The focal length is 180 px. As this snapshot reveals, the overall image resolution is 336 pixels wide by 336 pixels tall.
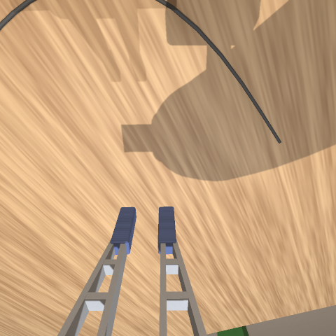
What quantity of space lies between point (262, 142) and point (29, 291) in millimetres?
470

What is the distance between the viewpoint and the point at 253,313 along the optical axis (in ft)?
1.289

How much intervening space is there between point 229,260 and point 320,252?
0.142 metres

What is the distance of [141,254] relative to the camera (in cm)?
29.6

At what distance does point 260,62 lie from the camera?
17.1 centimetres

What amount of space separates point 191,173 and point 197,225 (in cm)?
8.8

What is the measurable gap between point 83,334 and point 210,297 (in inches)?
12.78

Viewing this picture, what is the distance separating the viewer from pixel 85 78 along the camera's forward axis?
173mm

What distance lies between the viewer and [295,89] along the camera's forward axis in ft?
0.601

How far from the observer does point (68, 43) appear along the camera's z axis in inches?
6.28

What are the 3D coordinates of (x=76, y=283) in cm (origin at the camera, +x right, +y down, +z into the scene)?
(-16.6, 21.0, 33.1)

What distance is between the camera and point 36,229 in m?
0.265

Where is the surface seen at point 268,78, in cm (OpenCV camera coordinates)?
(9.5, -8.5, 17.7)

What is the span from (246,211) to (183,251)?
0.387 ft

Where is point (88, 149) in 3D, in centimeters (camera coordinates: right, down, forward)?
(-9.0, -2.1, 20.7)

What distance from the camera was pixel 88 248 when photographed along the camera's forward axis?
0.941ft

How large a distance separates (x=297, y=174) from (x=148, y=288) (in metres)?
0.314

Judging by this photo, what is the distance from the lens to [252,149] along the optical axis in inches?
8.36
